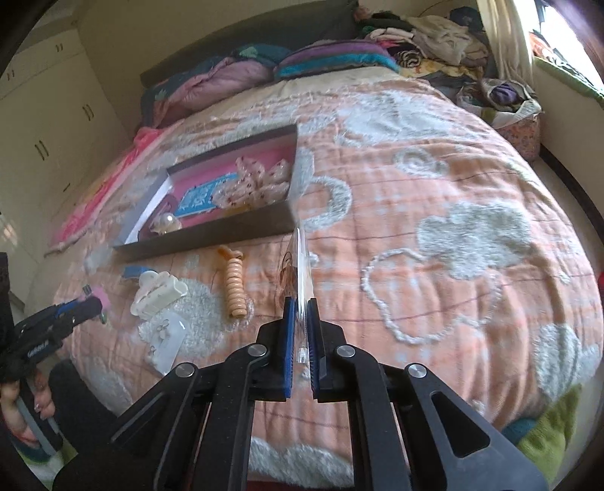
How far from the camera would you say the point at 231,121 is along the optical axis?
61.6 cm

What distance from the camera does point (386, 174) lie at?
0.26m

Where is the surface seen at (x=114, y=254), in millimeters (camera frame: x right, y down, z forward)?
(-350, 14, 334)

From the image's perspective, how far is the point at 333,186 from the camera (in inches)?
10.73

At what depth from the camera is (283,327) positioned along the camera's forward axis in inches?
3.46

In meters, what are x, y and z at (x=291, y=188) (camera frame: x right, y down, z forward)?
(-0.009, -0.060, 0.232)

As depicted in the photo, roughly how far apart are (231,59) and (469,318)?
5.191 ft

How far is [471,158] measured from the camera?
23.8 centimetres

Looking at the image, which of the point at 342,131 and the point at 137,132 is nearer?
the point at 342,131

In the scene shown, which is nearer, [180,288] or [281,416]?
[281,416]

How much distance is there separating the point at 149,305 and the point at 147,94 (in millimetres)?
1610

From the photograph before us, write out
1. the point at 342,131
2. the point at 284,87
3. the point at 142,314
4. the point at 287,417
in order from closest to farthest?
1. the point at 287,417
2. the point at 142,314
3. the point at 342,131
4. the point at 284,87

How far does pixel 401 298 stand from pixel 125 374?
313 millimetres

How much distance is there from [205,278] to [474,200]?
1.039 feet

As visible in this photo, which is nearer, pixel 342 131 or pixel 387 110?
pixel 342 131

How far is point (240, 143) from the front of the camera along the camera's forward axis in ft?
1.29

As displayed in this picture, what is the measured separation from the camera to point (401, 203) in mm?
228

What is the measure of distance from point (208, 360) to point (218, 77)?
1.45m

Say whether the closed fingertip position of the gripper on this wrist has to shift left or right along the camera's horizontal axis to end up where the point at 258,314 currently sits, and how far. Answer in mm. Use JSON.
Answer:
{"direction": "left", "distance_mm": 39}

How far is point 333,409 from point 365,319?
0.07 meters

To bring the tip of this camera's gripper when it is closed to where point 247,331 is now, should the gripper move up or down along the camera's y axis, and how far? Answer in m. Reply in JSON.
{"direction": "down", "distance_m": 0.037}

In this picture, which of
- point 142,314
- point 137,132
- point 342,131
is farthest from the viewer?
point 137,132

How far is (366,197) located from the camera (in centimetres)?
24.6

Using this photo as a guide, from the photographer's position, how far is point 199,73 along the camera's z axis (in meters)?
1.00

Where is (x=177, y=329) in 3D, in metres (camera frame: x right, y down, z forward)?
(-0.123, 0.082, 0.197)

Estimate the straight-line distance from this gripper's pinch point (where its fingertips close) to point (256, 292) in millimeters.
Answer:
94

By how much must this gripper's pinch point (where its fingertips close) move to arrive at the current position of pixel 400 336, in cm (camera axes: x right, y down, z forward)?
(7.4, 3.0, 2.3)
